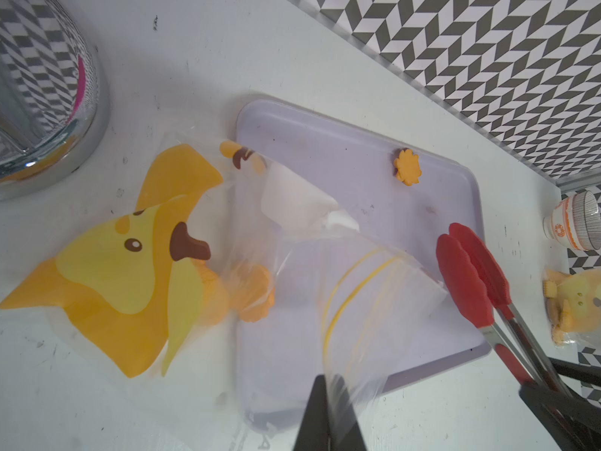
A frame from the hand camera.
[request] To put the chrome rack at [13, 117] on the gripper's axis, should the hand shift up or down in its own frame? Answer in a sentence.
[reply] It's up in the gripper's frame.
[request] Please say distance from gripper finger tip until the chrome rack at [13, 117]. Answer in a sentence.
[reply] The gap is 215 mm.
